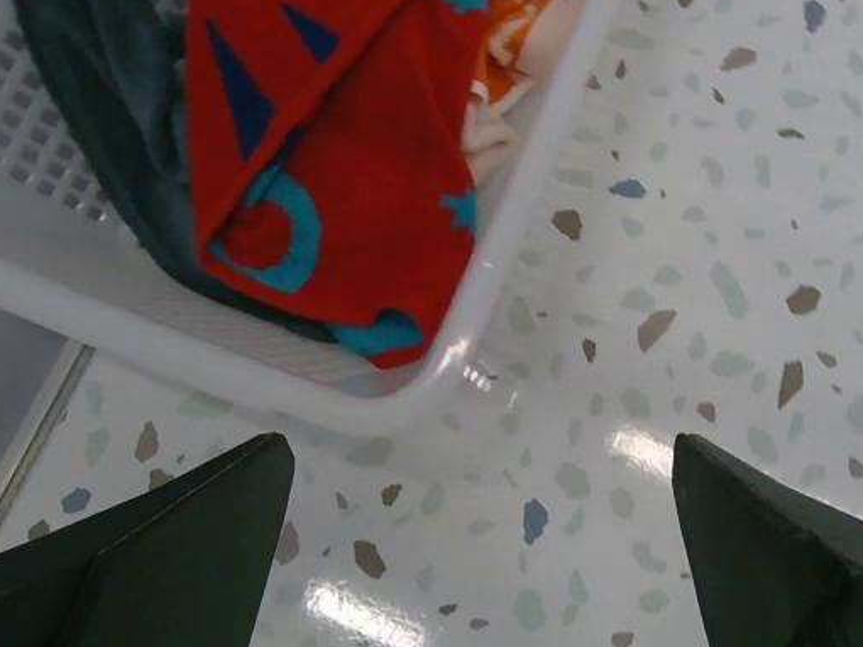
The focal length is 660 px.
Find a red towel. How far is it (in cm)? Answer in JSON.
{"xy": [337, 38], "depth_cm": 29.1}
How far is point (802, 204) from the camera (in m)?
0.36
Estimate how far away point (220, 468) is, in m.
0.12
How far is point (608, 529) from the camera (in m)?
0.33
